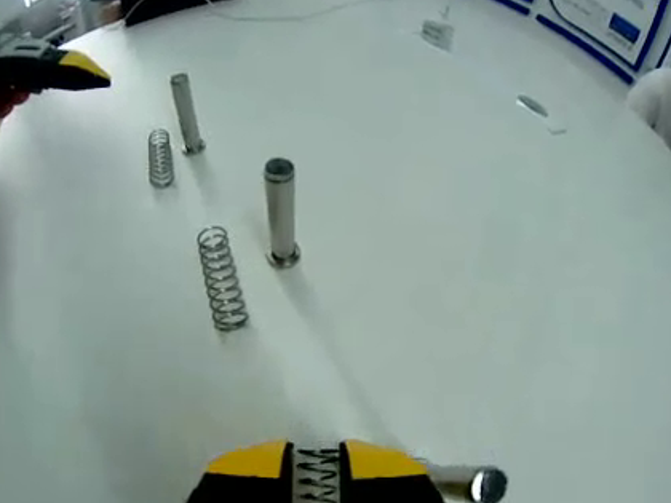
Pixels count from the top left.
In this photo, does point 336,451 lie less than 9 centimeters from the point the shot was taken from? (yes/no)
no

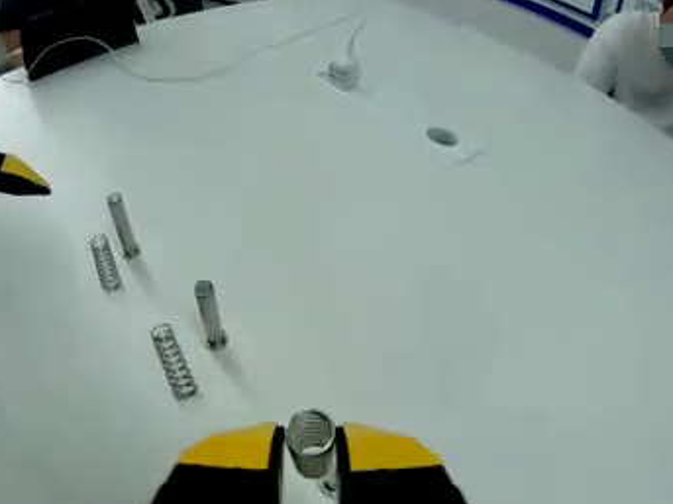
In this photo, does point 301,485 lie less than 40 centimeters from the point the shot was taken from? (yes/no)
yes

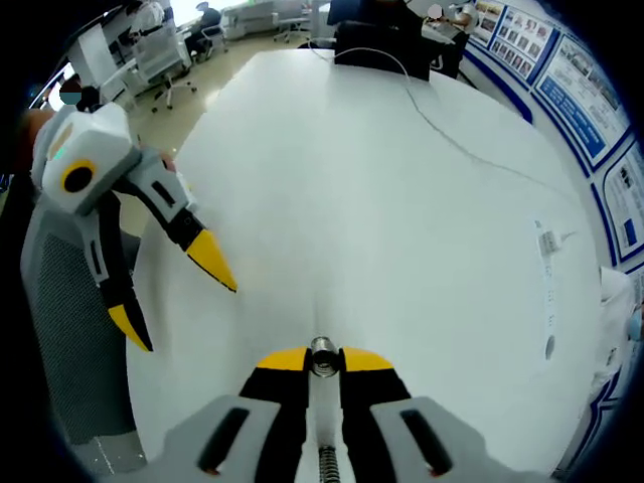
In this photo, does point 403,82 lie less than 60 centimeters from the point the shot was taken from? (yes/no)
yes

